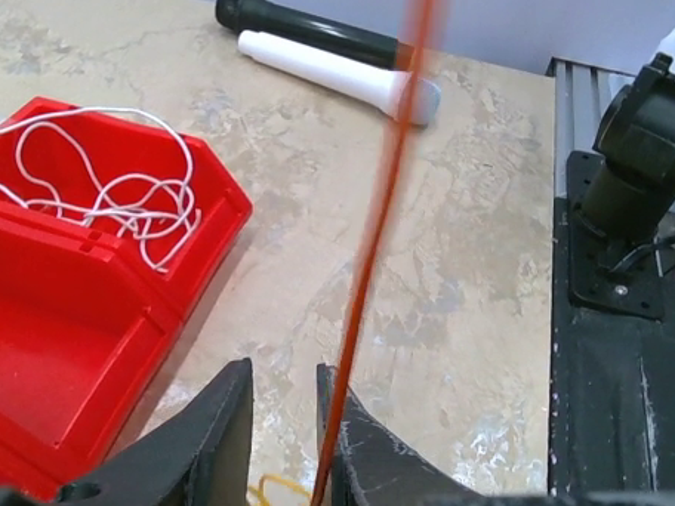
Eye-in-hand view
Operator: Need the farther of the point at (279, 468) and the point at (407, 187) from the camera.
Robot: My answer is the point at (407, 187).
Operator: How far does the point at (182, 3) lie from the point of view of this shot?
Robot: The camera is 738 mm from the point at (182, 3).
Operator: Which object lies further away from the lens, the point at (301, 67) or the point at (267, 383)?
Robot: The point at (301, 67) is more distant.
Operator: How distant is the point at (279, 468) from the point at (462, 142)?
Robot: 384 mm
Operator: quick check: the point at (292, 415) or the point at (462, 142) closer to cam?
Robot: That would be the point at (292, 415).
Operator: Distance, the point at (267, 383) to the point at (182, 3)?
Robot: approx 561 mm
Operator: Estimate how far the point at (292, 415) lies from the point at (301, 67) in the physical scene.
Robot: They're about 397 mm apart.
